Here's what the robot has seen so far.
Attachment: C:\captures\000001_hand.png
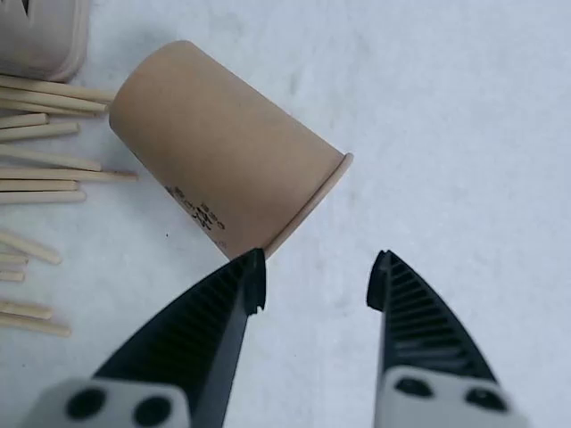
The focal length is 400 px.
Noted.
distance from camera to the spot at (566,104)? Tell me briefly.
The camera is 8.6 inches from the spot at (566,104).
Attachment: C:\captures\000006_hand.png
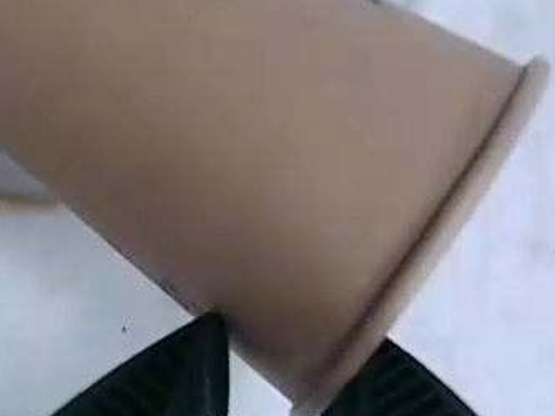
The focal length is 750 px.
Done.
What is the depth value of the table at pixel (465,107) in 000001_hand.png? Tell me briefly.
Close to 8.5 inches.
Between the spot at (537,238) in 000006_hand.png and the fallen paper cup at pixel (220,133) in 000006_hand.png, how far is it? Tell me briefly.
It's about 3.8 inches.
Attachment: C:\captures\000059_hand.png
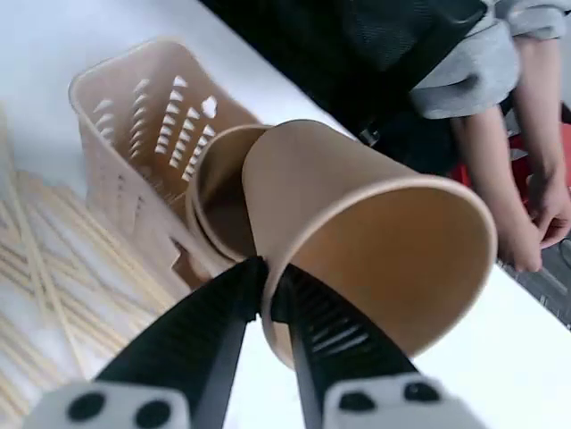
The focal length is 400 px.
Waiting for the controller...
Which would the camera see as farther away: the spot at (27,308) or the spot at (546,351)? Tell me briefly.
The more distant is the spot at (546,351).
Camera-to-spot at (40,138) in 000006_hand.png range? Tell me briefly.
About 5.5 inches.
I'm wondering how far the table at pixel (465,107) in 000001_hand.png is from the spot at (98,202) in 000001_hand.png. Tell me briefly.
I get 7.9 inches.
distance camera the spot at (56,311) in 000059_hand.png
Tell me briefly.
Maybe 11.9 inches.
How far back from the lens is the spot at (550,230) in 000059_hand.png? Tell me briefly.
Its depth is about 23.9 inches.
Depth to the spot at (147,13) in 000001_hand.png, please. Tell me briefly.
7.9 inches from the camera.
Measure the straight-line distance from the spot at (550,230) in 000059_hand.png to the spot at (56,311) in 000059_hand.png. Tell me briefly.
Roughly 25.4 inches in a straight line.
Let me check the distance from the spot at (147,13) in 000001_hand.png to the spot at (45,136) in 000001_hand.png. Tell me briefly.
Looks like 3.2 inches.
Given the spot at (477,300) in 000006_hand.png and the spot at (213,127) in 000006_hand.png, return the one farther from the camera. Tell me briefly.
The more distant is the spot at (477,300) in 000006_hand.png.
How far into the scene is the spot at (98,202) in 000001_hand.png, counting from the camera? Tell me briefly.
8.4 inches.
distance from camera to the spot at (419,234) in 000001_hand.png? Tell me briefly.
Around 8.9 inches.
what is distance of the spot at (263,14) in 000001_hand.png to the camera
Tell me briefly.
Maybe 8.0 inches.
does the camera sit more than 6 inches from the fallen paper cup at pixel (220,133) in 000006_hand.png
no
